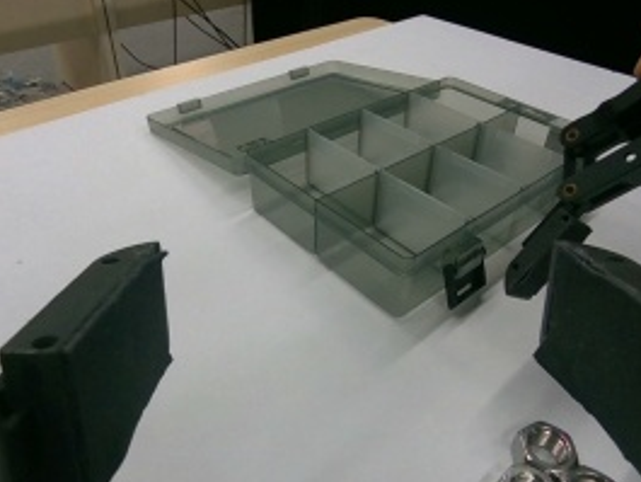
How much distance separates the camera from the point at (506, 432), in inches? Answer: About 8.6 inches.
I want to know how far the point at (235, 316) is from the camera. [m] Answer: I'd say 0.263 meters.
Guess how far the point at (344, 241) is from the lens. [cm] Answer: 27.2 centimeters or so.
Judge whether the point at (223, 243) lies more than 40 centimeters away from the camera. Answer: No.
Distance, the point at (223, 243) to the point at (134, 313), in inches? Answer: approx 8.9 inches
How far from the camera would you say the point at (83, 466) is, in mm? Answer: Depth: 68 millimeters.
